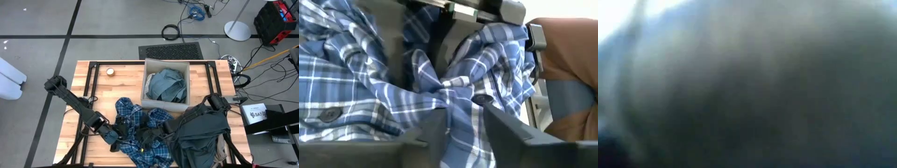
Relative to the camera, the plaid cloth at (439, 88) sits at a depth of 11.2 cm.
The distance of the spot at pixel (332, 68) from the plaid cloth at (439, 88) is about 9.0 cm.
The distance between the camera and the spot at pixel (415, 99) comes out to 9.9 cm.
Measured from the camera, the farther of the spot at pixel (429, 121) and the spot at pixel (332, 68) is the spot at pixel (332, 68).
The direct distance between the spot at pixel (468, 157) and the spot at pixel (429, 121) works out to 4.6 cm.
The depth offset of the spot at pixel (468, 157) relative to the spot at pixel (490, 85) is -3.1 cm.
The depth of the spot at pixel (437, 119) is 8.0 cm.
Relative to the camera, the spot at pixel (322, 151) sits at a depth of 3.4 cm.
